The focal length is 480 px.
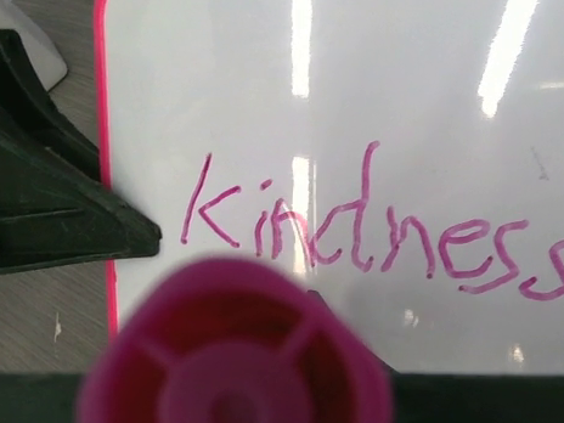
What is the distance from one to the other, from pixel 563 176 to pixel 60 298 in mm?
358

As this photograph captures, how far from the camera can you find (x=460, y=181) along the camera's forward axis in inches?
6.02

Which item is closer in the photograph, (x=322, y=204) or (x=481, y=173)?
(x=481, y=173)

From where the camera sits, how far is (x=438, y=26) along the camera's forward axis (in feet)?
0.49

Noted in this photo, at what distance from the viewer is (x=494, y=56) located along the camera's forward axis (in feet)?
0.47

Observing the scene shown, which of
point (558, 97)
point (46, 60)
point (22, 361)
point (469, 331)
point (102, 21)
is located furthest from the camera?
point (46, 60)

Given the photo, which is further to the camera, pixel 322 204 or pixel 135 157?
pixel 135 157

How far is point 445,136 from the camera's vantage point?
0.15 m

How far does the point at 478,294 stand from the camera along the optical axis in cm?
15.5

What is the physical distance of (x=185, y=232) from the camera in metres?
0.21

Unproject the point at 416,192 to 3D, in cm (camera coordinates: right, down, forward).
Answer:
(4.5, -0.6, 16.0)

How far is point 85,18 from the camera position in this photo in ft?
1.64

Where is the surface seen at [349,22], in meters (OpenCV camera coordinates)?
(0.022, -0.063, 0.162)

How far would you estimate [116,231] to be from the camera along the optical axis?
0.691 feet

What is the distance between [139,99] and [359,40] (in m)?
0.10

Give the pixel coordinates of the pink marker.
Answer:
[235,409]

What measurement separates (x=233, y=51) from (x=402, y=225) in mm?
91

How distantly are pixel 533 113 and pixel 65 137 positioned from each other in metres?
0.20
